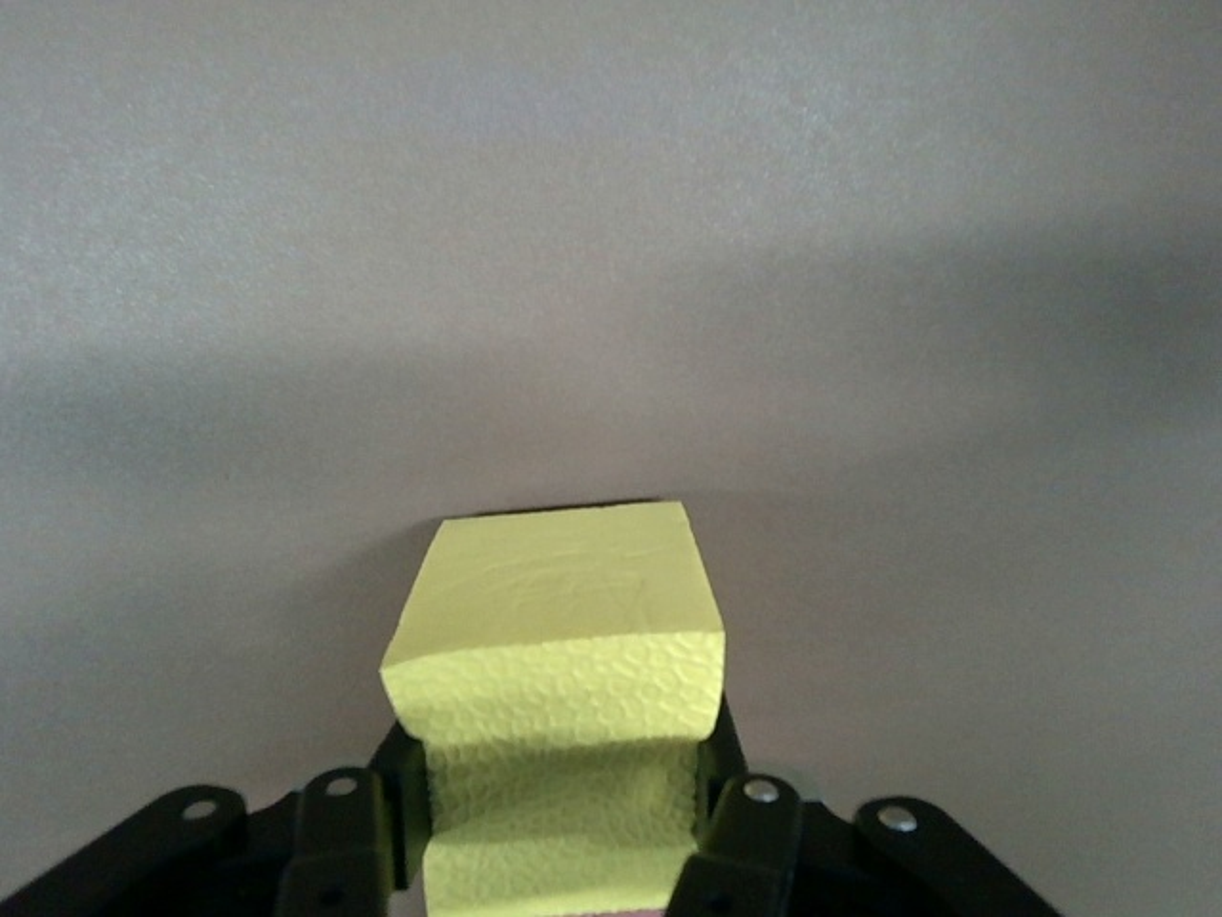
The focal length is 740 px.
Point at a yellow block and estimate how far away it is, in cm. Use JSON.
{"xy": [554, 663], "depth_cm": 12.7}
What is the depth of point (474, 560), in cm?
16.1
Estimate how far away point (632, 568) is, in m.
0.15
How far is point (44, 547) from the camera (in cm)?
18.5
